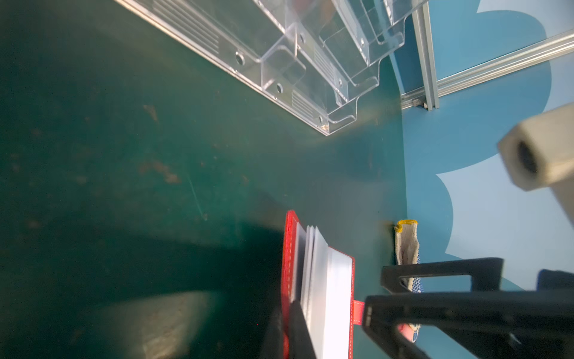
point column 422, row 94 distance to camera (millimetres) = 601
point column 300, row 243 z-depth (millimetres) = 111
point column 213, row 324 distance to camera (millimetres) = 95
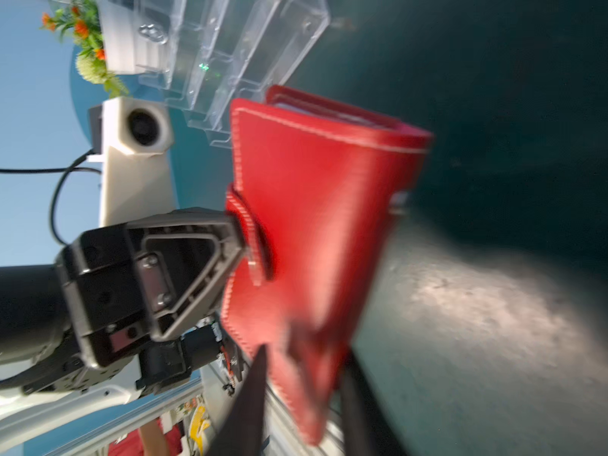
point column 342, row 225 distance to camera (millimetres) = 70
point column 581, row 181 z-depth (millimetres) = 94
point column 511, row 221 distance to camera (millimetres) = 112
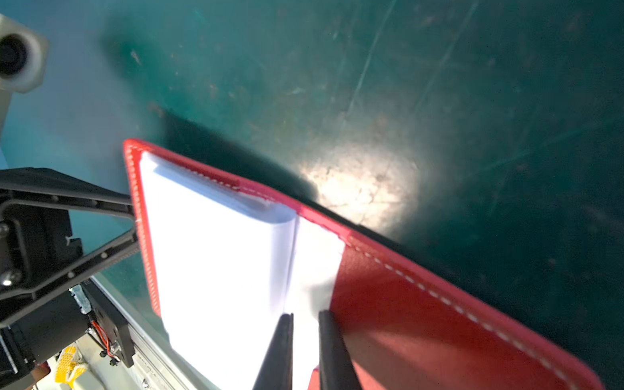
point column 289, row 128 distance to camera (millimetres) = 83
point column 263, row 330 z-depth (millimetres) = 103
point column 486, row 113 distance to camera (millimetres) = 56
